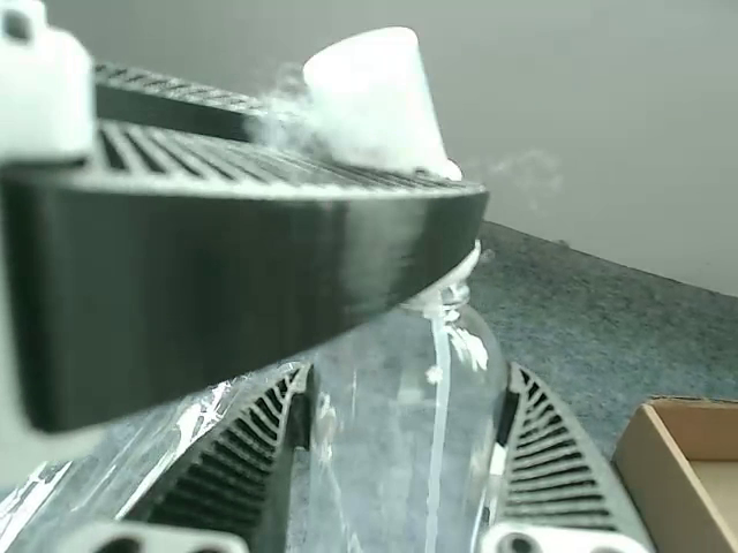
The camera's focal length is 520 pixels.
Seen from the camera, of point (138,459) and point (443,20) the further one is point (443,20).
The distance from the camera to point (53,23) exceeds that to point (142,462) by 321 millimetres.
Relative to the camera, the bottle at (399,472) sits at a depth of 113 millimetres.
The z-distance from the camera to point (490,172) is 450 millimetres.
